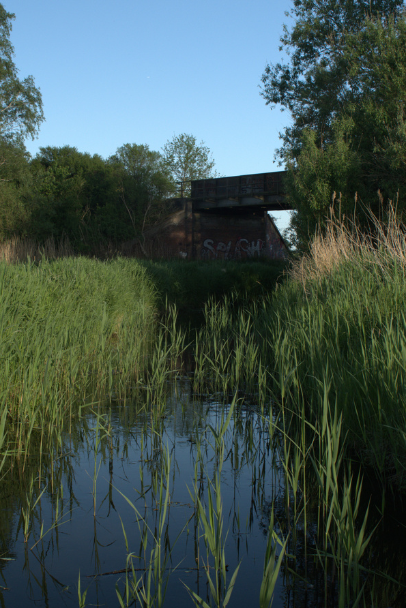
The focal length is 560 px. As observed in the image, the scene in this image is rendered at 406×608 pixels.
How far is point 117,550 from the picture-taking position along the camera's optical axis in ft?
9.63

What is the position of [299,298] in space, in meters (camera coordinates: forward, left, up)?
(7.54, -1.31, 0.08)

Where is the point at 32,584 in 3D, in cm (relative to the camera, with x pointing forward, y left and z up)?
(262, 81, -133)

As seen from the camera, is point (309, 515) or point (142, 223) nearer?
point (309, 515)

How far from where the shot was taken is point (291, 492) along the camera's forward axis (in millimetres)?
3727

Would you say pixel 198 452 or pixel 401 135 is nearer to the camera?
pixel 198 452

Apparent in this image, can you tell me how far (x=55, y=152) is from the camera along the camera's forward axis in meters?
32.1

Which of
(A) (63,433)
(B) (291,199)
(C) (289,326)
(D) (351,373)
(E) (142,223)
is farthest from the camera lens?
(E) (142,223)

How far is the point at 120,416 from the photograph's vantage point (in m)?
5.27

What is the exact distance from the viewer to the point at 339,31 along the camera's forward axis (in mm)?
26027

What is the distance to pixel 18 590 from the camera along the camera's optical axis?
8.41 ft

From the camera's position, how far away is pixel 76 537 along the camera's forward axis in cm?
305

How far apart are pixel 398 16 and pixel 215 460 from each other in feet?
84.1

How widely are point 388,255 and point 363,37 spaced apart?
1485 centimetres

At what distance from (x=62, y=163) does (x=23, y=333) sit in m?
28.5

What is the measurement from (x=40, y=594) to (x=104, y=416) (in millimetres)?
2631

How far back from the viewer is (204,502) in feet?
11.5

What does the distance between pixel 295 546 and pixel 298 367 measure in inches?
110

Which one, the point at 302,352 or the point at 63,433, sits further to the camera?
the point at 302,352

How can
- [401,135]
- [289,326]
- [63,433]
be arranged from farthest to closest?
[401,135] > [289,326] > [63,433]

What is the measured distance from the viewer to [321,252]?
29.3 feet

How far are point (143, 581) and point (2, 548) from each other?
84 centimetres

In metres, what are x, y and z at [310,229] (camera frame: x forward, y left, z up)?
(16.26, -3.11, 2.17)
